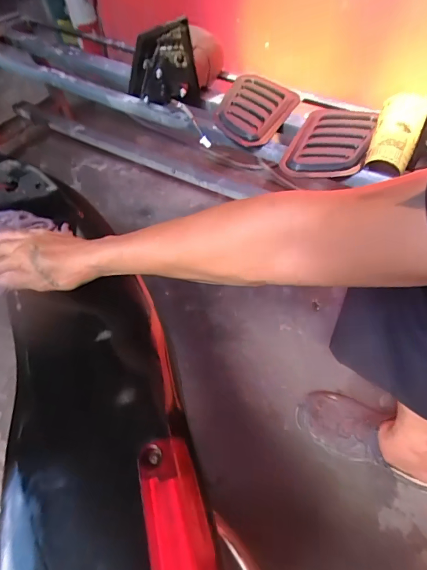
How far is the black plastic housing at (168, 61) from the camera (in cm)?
70.2
